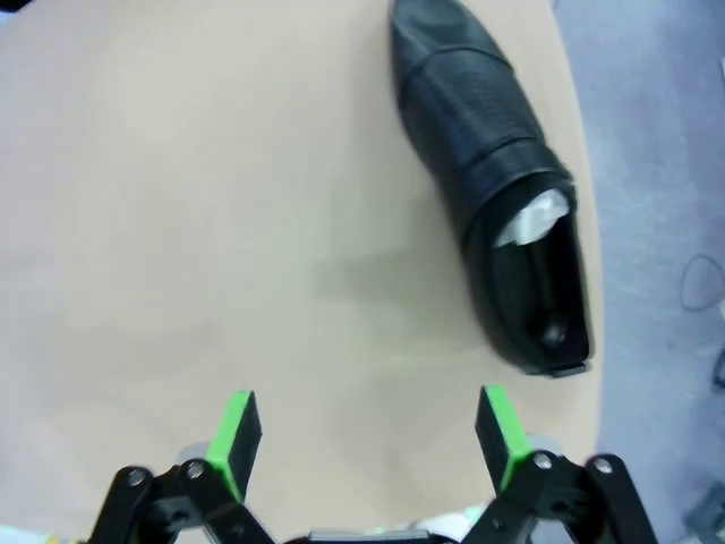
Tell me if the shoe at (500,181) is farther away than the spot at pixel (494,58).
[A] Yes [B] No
B
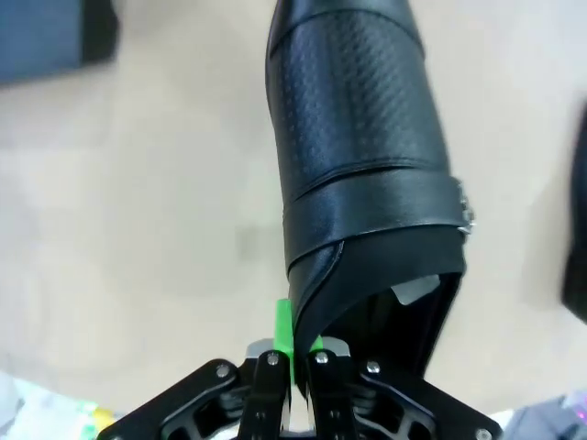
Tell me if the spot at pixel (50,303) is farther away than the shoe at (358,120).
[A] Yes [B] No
A
